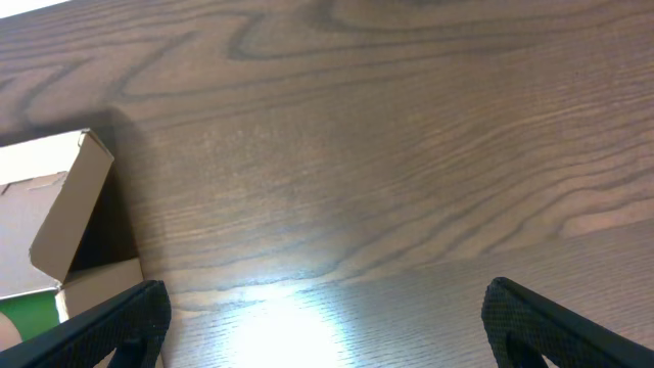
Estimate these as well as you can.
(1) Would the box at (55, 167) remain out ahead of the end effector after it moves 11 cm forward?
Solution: yes
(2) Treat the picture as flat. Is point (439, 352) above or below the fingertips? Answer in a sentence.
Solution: In the picture, point (439, 352) is below the fingertips.
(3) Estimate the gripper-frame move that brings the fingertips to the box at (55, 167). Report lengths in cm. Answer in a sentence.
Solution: In the end effector's own frame, reaching the box at (55, 167) takes a move of 26.5 cm to the left, 4.9 cm down and 22.6 cm forward.
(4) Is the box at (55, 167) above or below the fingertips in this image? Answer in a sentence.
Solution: In the image, the box at (55, 167) is above the fingertips.
